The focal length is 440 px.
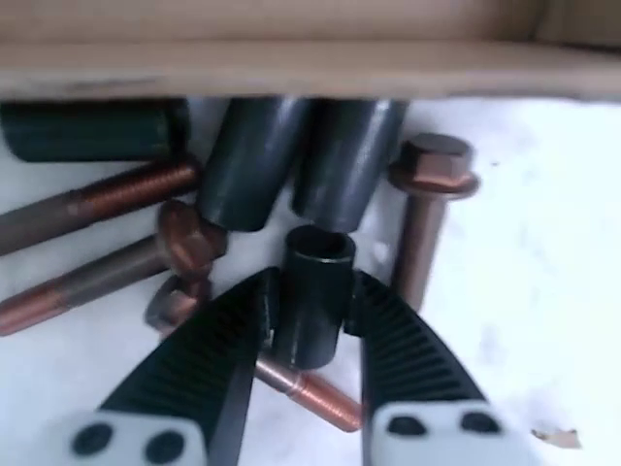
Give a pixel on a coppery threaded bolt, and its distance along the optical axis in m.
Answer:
[316, 393], 0.136 m

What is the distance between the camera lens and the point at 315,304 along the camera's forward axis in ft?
0.385

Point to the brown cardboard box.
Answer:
(292,70)

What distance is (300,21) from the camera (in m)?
0.093

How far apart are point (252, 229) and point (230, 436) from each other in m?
0.044

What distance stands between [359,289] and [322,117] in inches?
1.86

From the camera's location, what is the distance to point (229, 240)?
12.2 centimetres

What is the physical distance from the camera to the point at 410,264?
112 mm

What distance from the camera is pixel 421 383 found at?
8.8cm

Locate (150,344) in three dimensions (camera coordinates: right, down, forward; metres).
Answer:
(-0.053, 0.035, 0.138)

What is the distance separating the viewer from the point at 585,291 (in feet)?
0.390

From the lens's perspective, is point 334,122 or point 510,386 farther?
point 510,386

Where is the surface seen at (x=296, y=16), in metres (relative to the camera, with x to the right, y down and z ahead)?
(-0.005, -0.046, 0.093)

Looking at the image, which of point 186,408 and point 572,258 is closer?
point 186,408

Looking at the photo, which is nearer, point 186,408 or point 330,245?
point 186,408

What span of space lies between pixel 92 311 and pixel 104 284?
21 millimetres

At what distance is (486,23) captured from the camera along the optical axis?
0.303 feet

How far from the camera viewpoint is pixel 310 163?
0.097 meters

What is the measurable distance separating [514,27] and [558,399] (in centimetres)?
10.9
